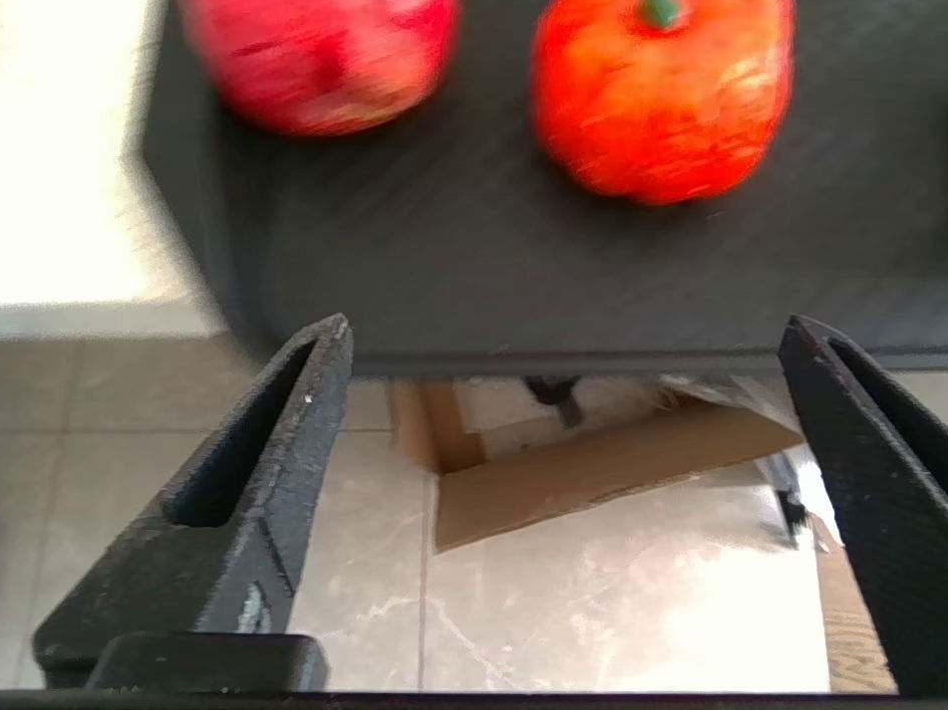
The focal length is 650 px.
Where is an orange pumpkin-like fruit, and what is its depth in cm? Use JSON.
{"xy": [661, 66], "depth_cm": 18.1}
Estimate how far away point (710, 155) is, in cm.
19.1
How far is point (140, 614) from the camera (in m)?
0.063
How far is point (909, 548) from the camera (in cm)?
8.2
